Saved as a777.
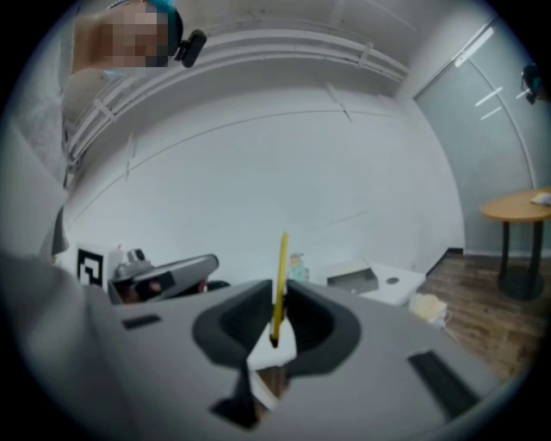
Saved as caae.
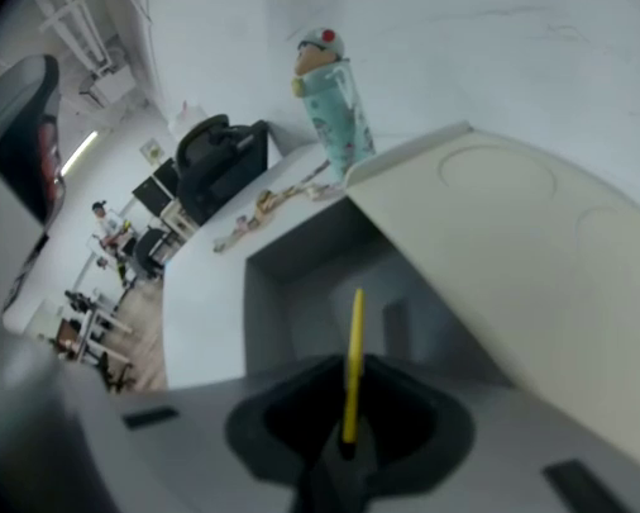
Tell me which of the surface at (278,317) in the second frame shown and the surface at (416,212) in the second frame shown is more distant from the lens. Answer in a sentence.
Between the surface at (278,317) in the second frame shown and the surface at (416,212) in the second frame shown, the more distant from the lens is the surface at (278,317) in the second frame shown.

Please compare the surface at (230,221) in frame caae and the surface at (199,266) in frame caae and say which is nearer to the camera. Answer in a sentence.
Of the surface at (230,221) in frame caae and the surface at (199,266) in frame caae, the one in front from the camera's view is the surface at (199,266) in frame caae.

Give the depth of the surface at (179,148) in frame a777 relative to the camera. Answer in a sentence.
The depth of the surface at (179,148) in frame a777 is 931 mm.

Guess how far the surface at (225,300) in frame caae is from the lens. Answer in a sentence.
The camera sees the surface at (225,300) in frame caae at a depth of 252 mm.

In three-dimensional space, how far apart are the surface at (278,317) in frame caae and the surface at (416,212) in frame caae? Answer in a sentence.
The real-world distance between the surface at (278,317) in frame caae and the surface at (416,212) in frame caae is approximately 135 mm.

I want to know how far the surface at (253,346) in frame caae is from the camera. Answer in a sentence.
Relative to the camera, the surface at (253,346) in frame caae sits at a depth of 114 mm.

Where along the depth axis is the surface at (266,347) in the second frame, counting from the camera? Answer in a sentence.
The range from the camera to the surface at (266,347) in the second frame is 123 mm.

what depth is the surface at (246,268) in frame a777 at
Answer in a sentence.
Measured from the camera, the surface at (246,268) in frame a777 is 888 mm away.

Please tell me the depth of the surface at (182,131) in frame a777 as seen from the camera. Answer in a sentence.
Looking through the camera, the surface at (182,131) in frame a777 is about 954 mm away.

